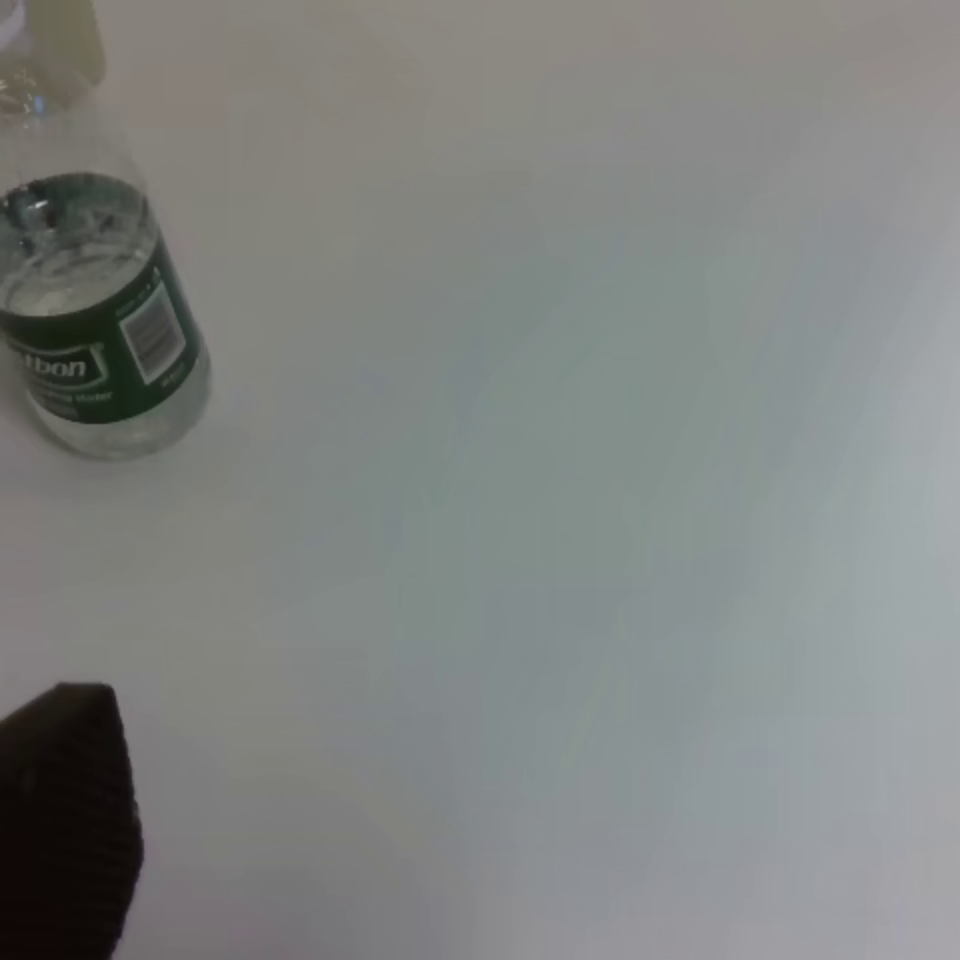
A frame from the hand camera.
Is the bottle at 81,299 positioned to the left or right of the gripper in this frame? left
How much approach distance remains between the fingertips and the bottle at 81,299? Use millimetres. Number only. 257
